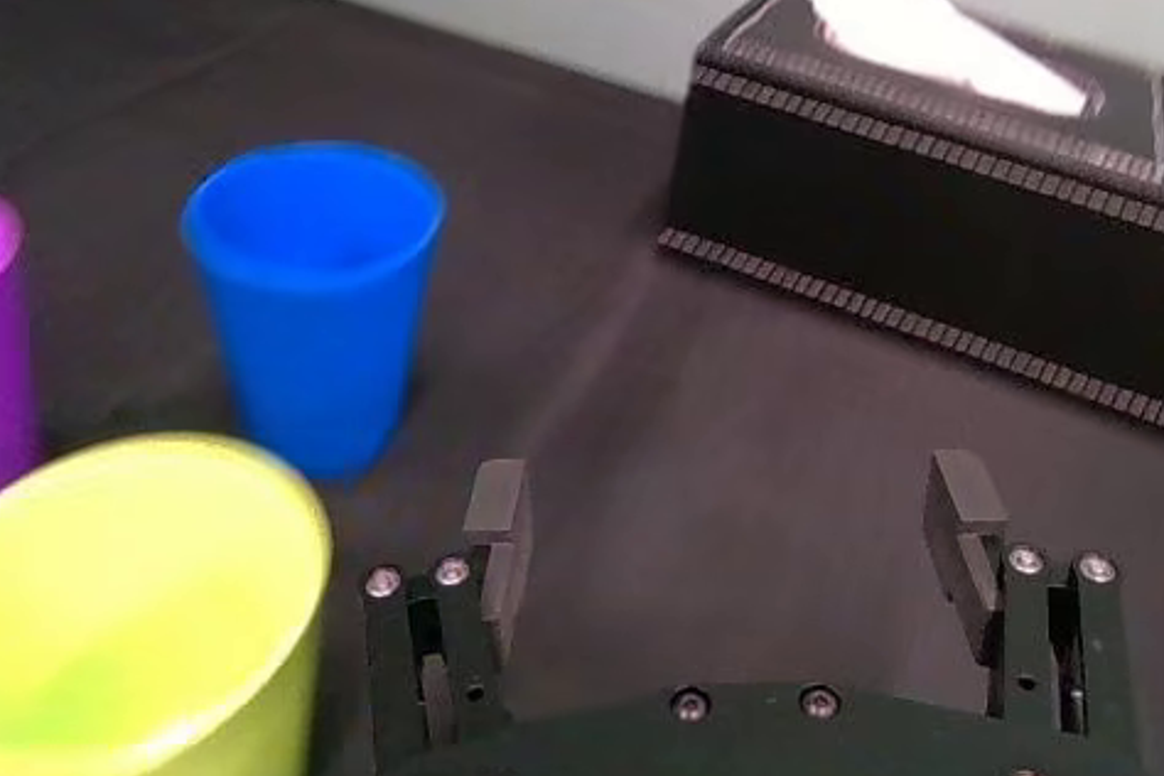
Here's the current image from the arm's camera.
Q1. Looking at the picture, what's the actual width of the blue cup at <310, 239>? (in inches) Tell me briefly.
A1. Width-wise, the blue cup at <310, 239> comes in at 2.2 inches.

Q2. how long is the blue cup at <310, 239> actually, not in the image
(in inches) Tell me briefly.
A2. At its longest, the blue cup at <310, 239> measures roughly 3.4 inches.

